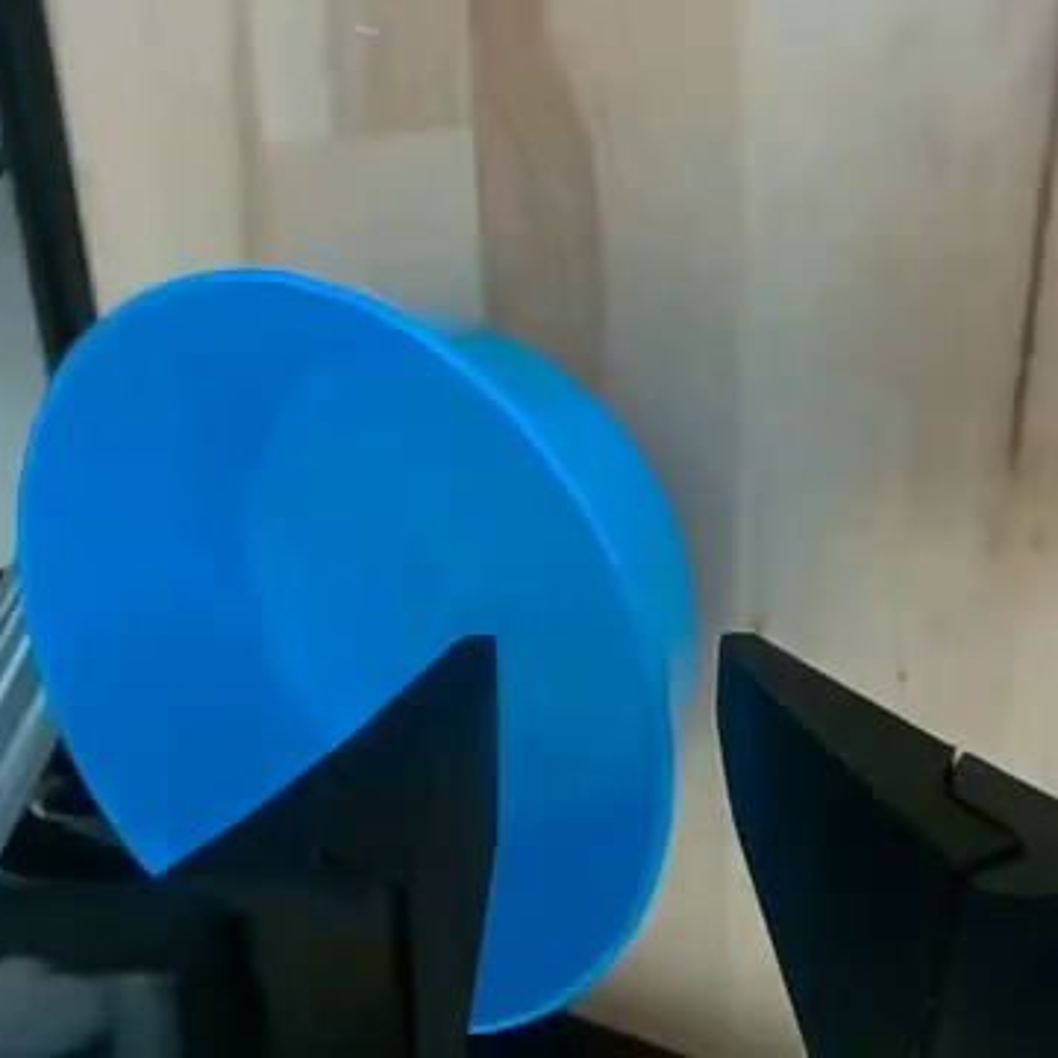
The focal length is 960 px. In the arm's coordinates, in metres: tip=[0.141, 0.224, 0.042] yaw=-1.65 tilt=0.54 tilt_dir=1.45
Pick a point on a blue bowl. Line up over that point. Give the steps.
Blue bowl: pixel (339, 489)
Spot straight below the gripper: (692, 625)
Offset right in the picture ~ -0.077 m
Offset up in the picture ~ 0.000 m
Picture right, in the arm's axes = (cos(yaw), sin(yaw)) = (cos(-1.65), sin(-1.65)) = (-0.079, -0.997)
Picture up, in the arm's axes = (-sin(yaw), cos(yaw)) = (0.997, -0.079)
Move = offset right * picture right + offset up * picture up = -0.077 * (-0.079, -0.997) + 0.000 * (0.997, -0.079) = (0.006, 0.077) m
New position = tip + move = (0.141, 0.224) + (0.006, 0.077) = (0.147, 0.301) m
Distance to move = sqrt(0.006**2 + 0.077**2) = 0.077 m
Lined up already (within 0.02 m)? 0.077 >= 0.02, so no
